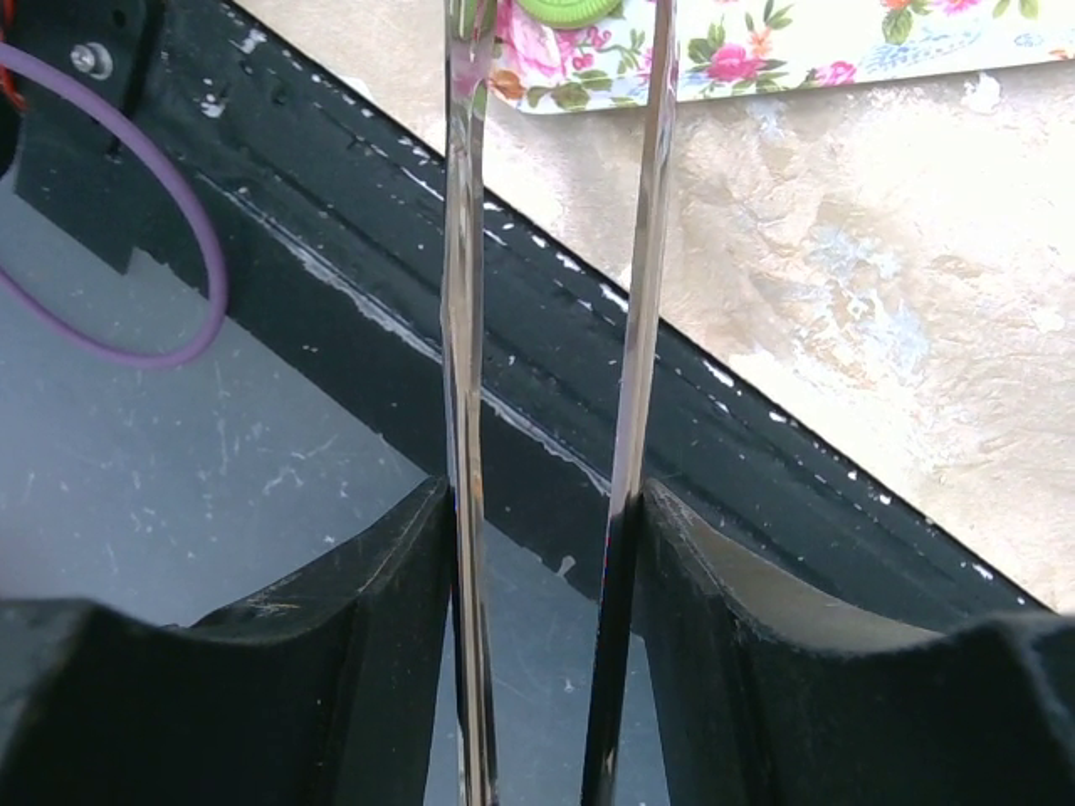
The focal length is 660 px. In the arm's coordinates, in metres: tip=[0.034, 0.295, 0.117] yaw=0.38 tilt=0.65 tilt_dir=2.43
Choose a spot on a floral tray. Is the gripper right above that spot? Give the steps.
Floral tray: at (741, 46)
Where the gripper would land: (639, 383)
Error right in the image ~ 0.027 m
Error up in the image ~ 0.107 m
Image right, in the arm's axes = (cos(yaw), sin(yaw)) = (cos(0.38), sin(0.38)) = (0.929, 0.371)
Image up, in the arm's axes = (-sin(yaw), cos(yaw)) = (-0.371, 0.929)
Move = error right * image right + error up * image up = 0.027 * (0.929, 0.371) + 0.107 * (-0.371, 0.929) = (-0.015, 0.109) m
New position = tip + move = (0.034, 0.295) + (-0.015, 0.109) = (0.019, 0.404) m
Distance to move = sqrt((-0.015)**2 + 0.109**2) = 0.110 m
Lined up (within 0.02 m)? 0.110 >= 0.02, so no
